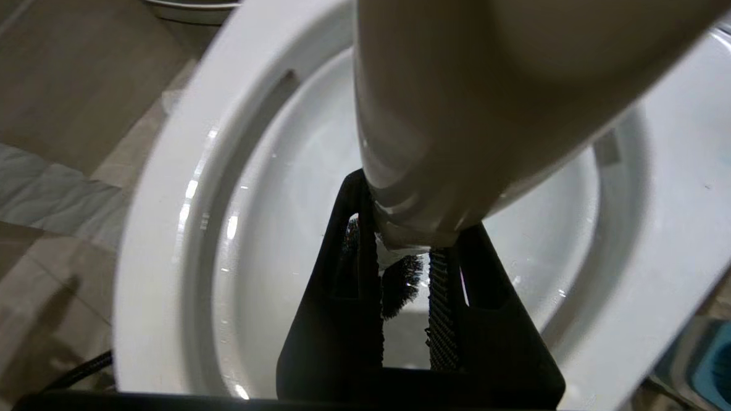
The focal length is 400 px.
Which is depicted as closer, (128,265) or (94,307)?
(128,265)

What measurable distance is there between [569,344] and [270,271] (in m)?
0.242

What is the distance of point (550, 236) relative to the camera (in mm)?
354

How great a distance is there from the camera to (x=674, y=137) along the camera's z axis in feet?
0.887

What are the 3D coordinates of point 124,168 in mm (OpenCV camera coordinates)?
(-433, -66, 708)

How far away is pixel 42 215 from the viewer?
1.686ft

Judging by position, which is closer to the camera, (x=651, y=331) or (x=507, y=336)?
(x=507, y=336)

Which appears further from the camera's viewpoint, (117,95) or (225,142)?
(117,95)

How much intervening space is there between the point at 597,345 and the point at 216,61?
32.4 cm

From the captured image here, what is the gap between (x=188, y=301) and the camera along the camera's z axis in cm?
27.3

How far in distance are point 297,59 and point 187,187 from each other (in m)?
0.126

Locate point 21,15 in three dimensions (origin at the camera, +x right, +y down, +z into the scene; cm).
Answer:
(-40.6, -22.4, 46.1)

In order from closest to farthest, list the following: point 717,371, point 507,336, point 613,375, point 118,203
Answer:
point 507,336, point 613,375, point 717,371, point 118,203

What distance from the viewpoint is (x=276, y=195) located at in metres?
0.367

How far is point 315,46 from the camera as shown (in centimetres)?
30.9

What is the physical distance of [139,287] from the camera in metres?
0.261

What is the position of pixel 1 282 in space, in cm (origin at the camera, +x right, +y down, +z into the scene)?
(-63.4, 13.5, 68.4)

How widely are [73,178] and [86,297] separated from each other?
273 millimetres

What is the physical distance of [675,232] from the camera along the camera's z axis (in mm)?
265

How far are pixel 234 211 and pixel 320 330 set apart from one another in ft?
0.880

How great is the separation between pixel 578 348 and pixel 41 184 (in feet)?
1.941

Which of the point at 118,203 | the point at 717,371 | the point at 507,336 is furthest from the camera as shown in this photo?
the point at 118,203

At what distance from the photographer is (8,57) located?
477mm
